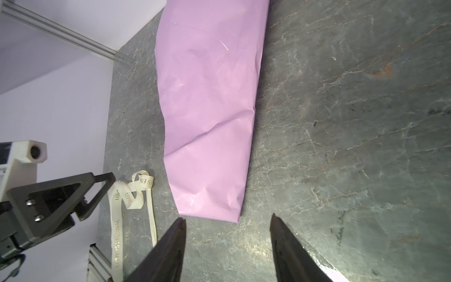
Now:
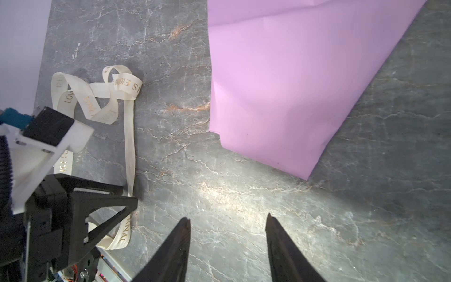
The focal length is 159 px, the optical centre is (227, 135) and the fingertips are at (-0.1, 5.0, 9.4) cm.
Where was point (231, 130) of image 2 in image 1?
[183, 205]
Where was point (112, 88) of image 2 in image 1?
[139, 184]
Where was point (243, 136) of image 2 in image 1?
[191, 206]
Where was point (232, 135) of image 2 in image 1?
[186, 208]
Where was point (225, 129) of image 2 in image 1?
[180, 205]
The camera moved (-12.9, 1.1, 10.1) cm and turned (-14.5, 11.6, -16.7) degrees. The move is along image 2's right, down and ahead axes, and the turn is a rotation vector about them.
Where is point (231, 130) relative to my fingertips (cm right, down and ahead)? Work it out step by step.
Same point in image 1: (183, 205)
Lens distortion: small
Corrected for the turn = (183, 205) rotated by (14.5, -11.6, 16.7) degrees = (137, 145)
Shift in x = 137 − 231 = -94 px
Pixels from centre = 137 − 227 = -90 px
Depth = (focal length × move right − pixels from centre × move ahead) / shift = (159 × (-12.9) − (-90) × 10.1) / (-94) = (-2051.1 − (-909)) / (-94) = -1142.1 / (-94) = 12.1 cm
Right of the camera = (x − centre x) × depth / focal length = (231 − 227) × 12.1 / 159 = 0.3 cm
Down from the camera = (y − centre y) × depth / focal length = (130 − 135) × 12.1 / 159 = -0.4 cm
Offset = (right, down, depth) − fingertips = (0.3, -0.4, 12.1) − (-0.1, 5.0, 9.4) = (0.4, -5.4, 2.7) cm
Would the fingertips close on that exact spot? no
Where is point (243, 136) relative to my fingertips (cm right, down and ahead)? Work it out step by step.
Same point in image 1: (191, 206)
Lens distortion: small
Corrected for the turn = (191, 206) rotated by (14.5, -11.6, 16.7) degrees = (145, 148)
Shift in x = 145 − 243 = -98 px
Pixels from centre = 145 − 227 = -82 px
Depth = (focal length × move right − pixels from centre × move ahead) / shift = (159 × (-12.9) − (-82) × 10.1) / (-98) = (-2051.1 − (-828.2)) / (-98) = -1222.9 / (-98) = 12.5 cm
Right of the camera = (x − centre x) × depth / focal length = (243 − 227) × 12.5 / 159 = 1.3 cm
Down from the camera = (y − centre y) × depth / focal length = (136 − 135) × 12.5 / 159 = 0.1 cm
Offset = (right, down, depth) − fingertips = (1.3, 0.1, 12.5) − (-0.1, 5.0, 9.4) = (1.4, -4.9, 3.1) cm
Would the fingertips close on that exact spot? no
